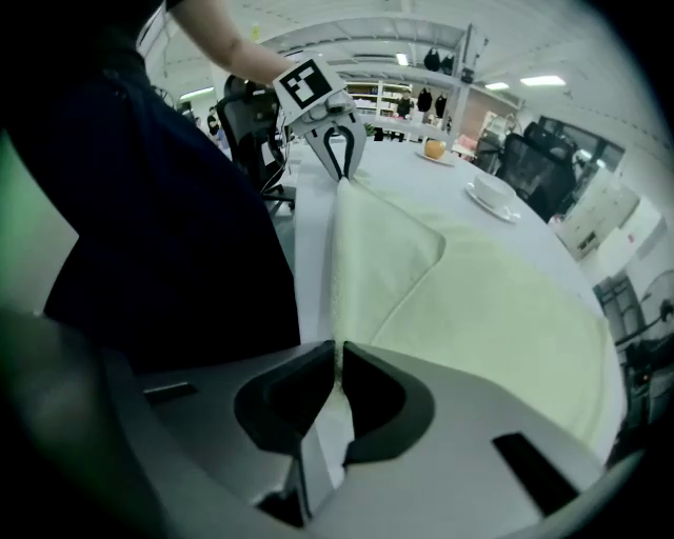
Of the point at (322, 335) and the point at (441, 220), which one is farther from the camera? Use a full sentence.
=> Seen from the camera, of the point at (441, 220) and the point at (322, 335) the further one is the point at (441, 220).
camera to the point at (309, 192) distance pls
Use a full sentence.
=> The distance from the camera to the point at (309, 192) is 289 mm.
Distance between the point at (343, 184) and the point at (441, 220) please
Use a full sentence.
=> The point at (441, 220) lies at a distance from the point at (343, 184) of about 175 mm.
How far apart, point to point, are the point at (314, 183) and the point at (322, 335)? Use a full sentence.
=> The estimated distance from the point at (322, 335) to the point at (314, 183) is 296 mm.
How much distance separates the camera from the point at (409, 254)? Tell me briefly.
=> The point at (409, 254) sits 190 mm from the camera.
